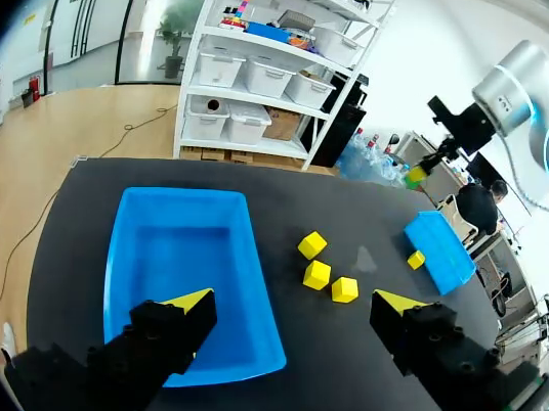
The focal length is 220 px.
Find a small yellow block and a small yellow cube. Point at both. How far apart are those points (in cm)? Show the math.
Small yellow block: pixel (313, 244), depth ≈ 34.2 cm
Small yellow cube: pixel (416, 260), depth ≈ 43.9 cm
Gap across the image ≈ 26.3 cm
Depth gap = 43.9 - 34.2 = 9.7 cm
Straight-line distance = √(gap across the image² + depth gap²) = √(26.3² + 9.7²) = 28.0 cm
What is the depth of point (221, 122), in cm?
132.9
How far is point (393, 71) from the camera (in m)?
1.726
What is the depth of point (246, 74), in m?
1.239
